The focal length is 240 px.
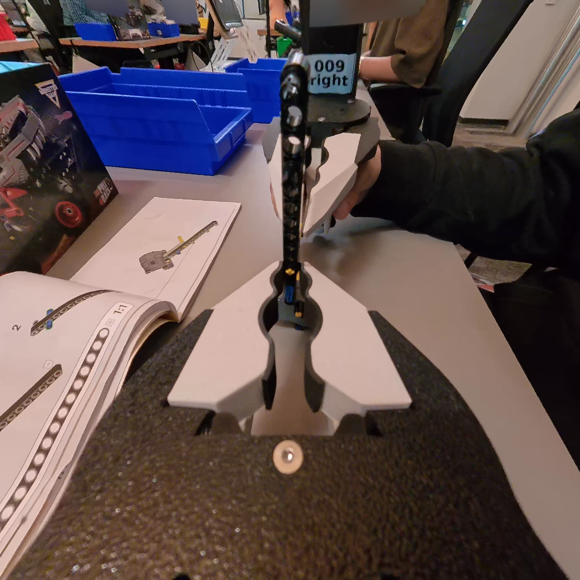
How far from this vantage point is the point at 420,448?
5.5 centimetres

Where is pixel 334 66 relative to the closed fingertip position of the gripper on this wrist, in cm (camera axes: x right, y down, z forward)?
(3.6, -16.5, 4.3)

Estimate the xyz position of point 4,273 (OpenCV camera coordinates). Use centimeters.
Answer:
(-24.5, -1.4, 20.9)

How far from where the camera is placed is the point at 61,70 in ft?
10.419

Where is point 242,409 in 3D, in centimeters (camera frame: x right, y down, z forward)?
(-1.3, 3.4, 6.9)

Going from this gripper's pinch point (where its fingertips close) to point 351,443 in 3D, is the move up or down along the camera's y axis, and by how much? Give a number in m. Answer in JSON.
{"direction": "down", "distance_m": 0.047}

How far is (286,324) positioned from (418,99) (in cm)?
108.6

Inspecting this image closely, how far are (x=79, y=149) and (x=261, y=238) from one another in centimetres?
23.7

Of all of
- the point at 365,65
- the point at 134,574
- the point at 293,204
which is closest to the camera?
the point at 134,574

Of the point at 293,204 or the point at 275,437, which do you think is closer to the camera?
the point at 275,437

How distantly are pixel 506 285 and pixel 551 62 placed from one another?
3992mm

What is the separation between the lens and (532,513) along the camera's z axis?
0.436ft

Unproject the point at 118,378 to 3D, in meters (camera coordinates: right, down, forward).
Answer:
(-0.107, 0.055, 0.152)

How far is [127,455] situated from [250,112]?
57.1cm

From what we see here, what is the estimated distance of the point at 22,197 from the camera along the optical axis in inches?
8.77

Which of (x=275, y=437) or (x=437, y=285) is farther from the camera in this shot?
(x=437, y=285)

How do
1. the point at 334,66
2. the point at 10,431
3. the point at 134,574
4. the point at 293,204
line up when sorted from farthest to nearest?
the point at 334,66, the point at 10,431, the point at 293,204, the point at 134,574

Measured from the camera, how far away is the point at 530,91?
2753 millimetres

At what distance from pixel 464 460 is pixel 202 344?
75 millimetres

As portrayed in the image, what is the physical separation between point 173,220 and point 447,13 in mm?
1083

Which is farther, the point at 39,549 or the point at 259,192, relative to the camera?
the point at 259,192

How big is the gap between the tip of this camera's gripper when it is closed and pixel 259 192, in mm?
255

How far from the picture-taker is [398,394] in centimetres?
6.6

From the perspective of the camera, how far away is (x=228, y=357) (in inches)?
3.01

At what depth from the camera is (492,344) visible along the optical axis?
0.201 meters

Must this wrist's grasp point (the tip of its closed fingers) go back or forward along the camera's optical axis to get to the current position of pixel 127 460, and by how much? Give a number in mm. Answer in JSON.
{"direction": "back", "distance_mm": 100}

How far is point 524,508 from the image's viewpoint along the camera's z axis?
0.439 feet
